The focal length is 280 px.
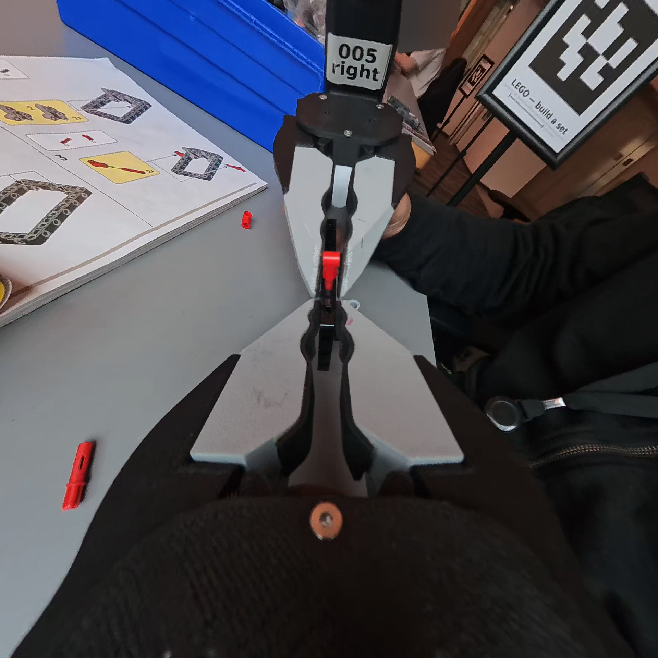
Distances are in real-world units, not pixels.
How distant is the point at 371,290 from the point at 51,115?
294mm

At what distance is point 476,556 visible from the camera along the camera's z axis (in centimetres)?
4.6

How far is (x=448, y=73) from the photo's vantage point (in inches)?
92.74

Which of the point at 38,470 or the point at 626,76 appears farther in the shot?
the point at 626,76

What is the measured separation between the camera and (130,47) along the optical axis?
0.302 metres

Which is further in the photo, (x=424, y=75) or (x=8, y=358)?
(x=424, y=75)

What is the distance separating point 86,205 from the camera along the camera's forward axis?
178 millimetres

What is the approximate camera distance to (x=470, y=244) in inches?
12.43

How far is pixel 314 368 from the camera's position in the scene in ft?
0.657

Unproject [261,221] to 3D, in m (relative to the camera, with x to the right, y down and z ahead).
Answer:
(-0.066, -0.105, 0.269)

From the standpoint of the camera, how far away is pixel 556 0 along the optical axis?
51.0 cm

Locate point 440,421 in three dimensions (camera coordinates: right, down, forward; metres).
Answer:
(0.029, 0.024, 0.073)

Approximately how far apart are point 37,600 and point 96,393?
7.2cm

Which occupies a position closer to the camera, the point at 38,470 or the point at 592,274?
the point at 38,470

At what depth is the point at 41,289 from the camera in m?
0.137

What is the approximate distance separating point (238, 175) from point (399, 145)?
0.175 meters

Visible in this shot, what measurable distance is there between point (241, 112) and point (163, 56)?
0.090 m

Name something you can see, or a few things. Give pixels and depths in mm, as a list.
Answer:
- red plastic pin [329, 268]: 139 mm
- grey tabletop [160, 338]: 159 mm
